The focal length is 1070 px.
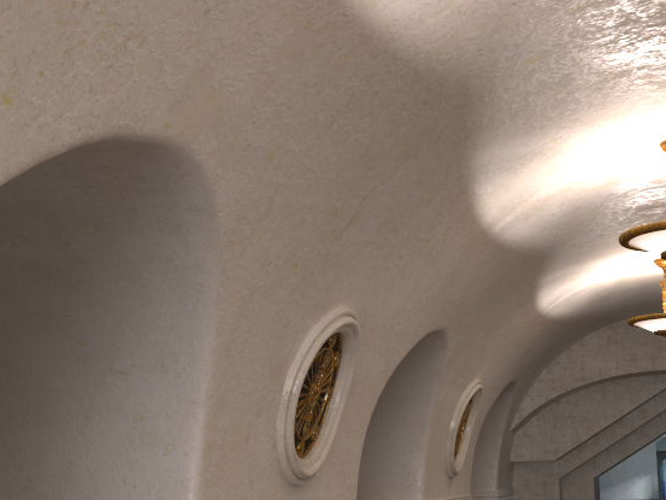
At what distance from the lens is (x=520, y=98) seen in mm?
6568

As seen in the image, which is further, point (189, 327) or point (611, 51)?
point (611, 51)

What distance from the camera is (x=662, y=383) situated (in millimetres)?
17783

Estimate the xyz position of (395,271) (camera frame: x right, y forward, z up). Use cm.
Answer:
(46, 776, -16)

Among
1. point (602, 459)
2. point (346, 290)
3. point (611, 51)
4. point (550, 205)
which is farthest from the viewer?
point (602, 459)

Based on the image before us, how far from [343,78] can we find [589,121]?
9.44 feet

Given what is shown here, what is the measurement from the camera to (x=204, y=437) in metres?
5.62

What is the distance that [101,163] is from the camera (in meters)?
4.61

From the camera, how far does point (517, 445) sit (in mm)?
18260

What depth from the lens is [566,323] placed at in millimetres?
15205

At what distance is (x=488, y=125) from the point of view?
22.1 feet

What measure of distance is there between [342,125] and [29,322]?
1.93m

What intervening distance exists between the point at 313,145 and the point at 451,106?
115 centimetres

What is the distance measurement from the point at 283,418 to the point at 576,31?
289cm

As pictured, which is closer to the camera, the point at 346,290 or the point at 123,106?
the point at 123,106

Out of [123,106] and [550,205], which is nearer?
[123,106]

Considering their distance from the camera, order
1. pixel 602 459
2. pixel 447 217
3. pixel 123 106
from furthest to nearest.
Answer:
pixel 602 459 → pixel 447 217 → pixel 123 106

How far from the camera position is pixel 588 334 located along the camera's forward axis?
17.4m

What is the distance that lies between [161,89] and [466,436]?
32.5 ft

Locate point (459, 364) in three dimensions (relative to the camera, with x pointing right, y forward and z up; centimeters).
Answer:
(137, 1149, -124)

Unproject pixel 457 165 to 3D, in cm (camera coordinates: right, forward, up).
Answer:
(82, 705, 56)

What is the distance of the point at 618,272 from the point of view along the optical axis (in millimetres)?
13164

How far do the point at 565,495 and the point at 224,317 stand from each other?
600 inches
